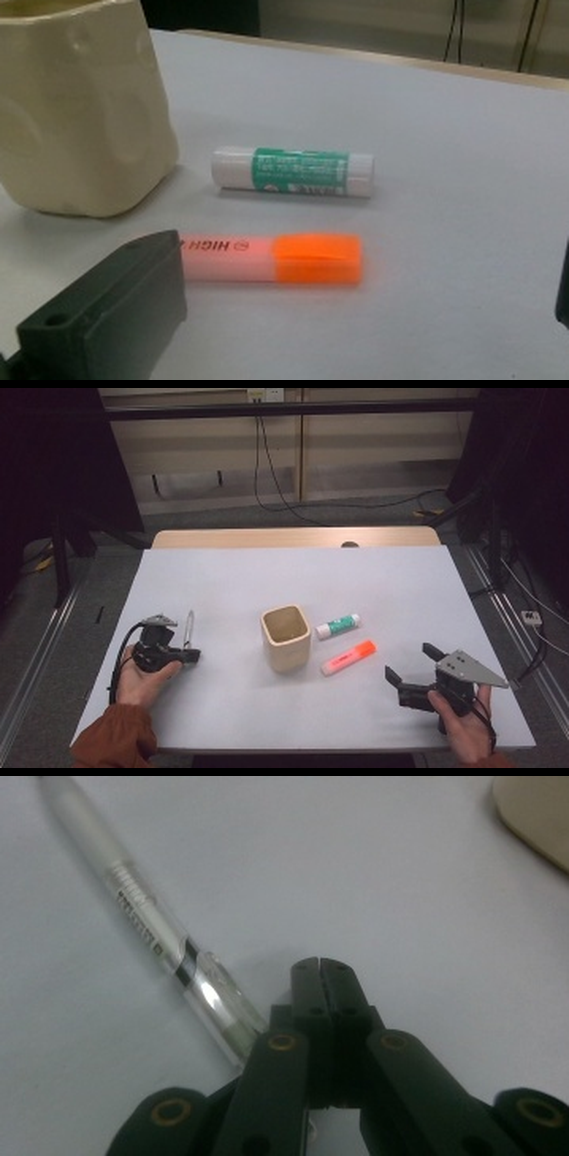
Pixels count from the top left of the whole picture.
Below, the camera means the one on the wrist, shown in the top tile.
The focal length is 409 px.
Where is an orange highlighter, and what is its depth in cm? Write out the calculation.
Position in the image: (271, 257)
Opposite edges: (270, 239), (270, 281)
Size in the image = 281 - 239 = 42 px
Actual size ~ 2.0 cm
Distance from the camera = focal length * actual size / size in the image = 409 * 2.0 / 42 = 19.5 cm
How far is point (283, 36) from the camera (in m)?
1.664
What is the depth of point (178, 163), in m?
0.283
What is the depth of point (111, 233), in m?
0.224
